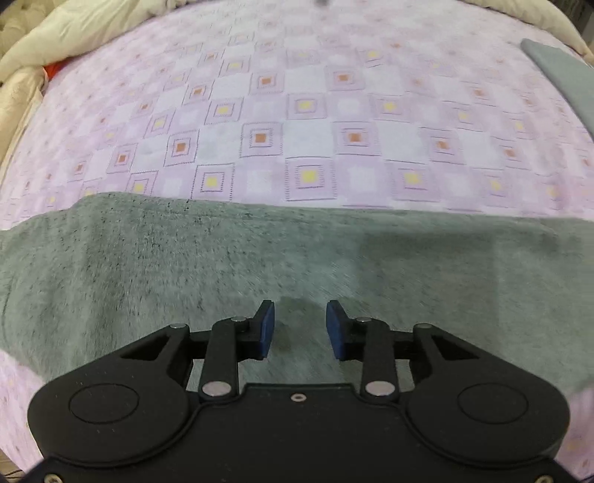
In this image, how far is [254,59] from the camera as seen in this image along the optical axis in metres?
0.263

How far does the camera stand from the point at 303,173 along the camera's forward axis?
0.199 meters

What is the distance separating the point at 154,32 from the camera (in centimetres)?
35.6

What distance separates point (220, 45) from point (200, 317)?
13.47 inches

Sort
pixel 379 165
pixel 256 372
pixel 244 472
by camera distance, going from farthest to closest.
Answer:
pixel 379 165
pixel 256 372
pixel 244 472

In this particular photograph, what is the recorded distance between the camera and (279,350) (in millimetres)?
145

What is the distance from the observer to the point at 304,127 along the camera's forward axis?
0.709 feet

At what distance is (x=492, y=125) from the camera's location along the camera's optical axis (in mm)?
204

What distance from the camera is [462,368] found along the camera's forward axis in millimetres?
62

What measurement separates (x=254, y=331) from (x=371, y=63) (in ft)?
0.931

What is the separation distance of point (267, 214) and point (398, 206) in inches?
3.48

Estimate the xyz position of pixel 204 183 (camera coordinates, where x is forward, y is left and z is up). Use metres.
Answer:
(0.206, 0.075, 0.049)

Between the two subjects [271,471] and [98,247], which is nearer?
[271,471]

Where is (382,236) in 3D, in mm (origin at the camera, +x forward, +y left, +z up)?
(165, -51, 6)

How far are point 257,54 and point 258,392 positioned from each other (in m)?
0.336

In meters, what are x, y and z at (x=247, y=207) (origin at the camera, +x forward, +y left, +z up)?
(0.184, 0.036, 0.026)

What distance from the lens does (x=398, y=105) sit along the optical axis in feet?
0.713

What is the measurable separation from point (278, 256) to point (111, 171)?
20.6cm

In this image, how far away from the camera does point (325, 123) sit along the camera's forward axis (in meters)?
0.215

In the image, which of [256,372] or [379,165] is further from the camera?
[379,165]

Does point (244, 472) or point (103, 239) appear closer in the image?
point (244, 472)

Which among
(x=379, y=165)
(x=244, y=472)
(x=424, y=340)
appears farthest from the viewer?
(x=379, y=165)

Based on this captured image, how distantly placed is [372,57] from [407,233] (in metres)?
0.218
